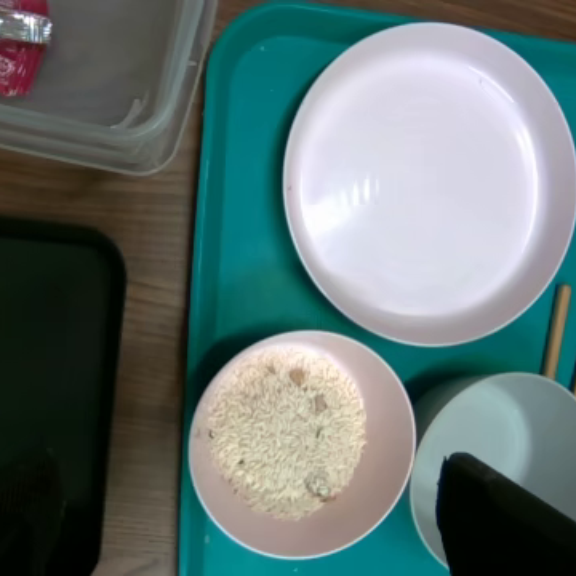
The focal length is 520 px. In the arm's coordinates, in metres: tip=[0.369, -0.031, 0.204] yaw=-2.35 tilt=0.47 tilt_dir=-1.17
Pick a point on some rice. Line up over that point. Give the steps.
Rice: at (285, 407)
Going straight down, the gripper lands at: (182, 338)
Error right in the picture ≈ 0.058 m
Error up in the picture ≈ -0.037 m
Picture right, in the arm's axes = (cos(yaw), sin(yaw)) = (cos(-2.35), sin(-2.35)) = (-0.703, -0.711)
Picture up, in the arm's axes = (-sin(yaw), cos(yaw)) = (0.711, -0.703)
Move = error right × picture right + error up × picture up = 0.058 × (-0.703, -0.711) + (-0.037) × (0.711, -0.703) = (-0.067, -0.015) m
New position = tip + move = (0.369, -0.031) + (-0.067, -0.015) = (0.302, -0.046) m
Length of the move = √((-0.067)² + (-0.015)²) = 0.069 m
Already lined up (within 0.02 m)? 0.069 ≥ 0.02, so no
